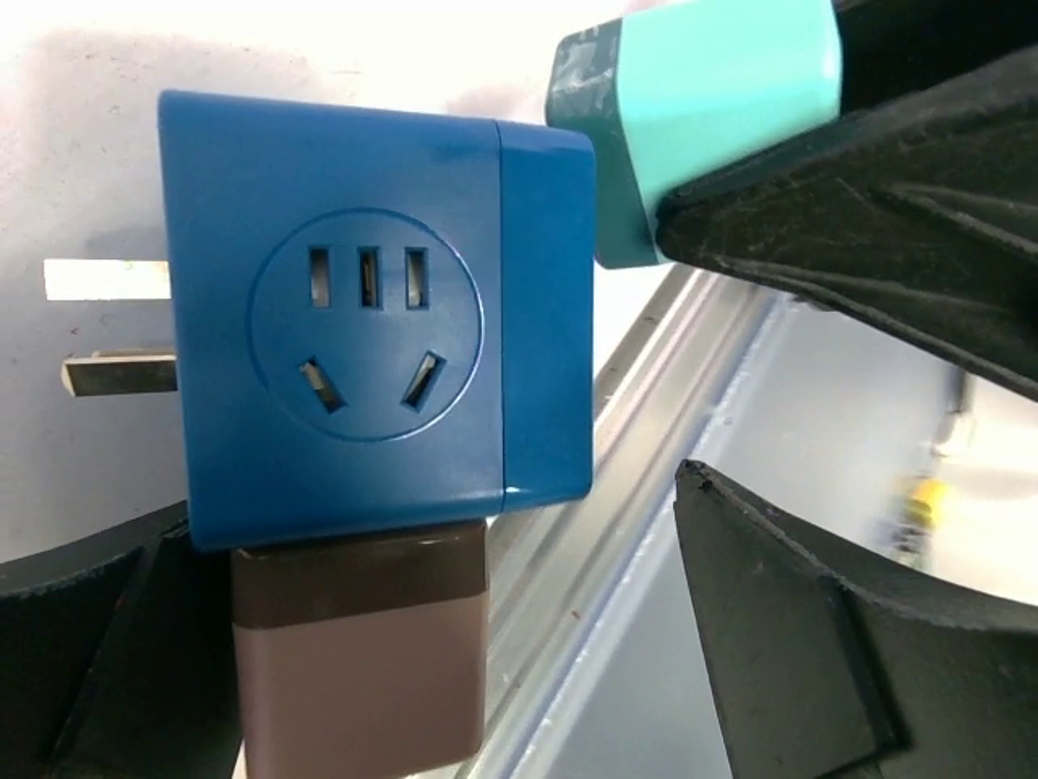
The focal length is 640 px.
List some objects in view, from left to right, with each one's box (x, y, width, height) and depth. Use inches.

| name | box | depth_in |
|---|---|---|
| blue plug adapter | [159, 93, 436, 457] | 3.4 |
| yellow object | [910, 479, 40, 50] | 27.9 |

